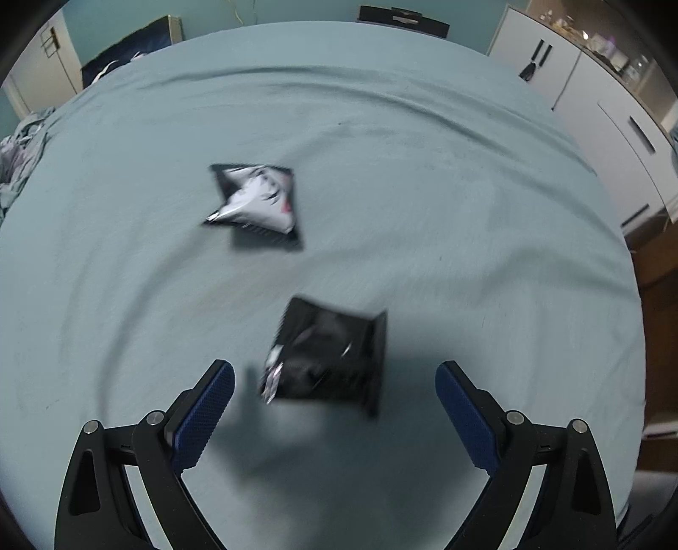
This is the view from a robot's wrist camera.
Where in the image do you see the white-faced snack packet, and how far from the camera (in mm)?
(259,199), 130mm
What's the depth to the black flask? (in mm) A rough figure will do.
No black flask in view, so I can't say.
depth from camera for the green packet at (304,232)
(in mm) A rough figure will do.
I don't see a green packet.
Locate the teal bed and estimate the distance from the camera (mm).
(424,178), 172mm
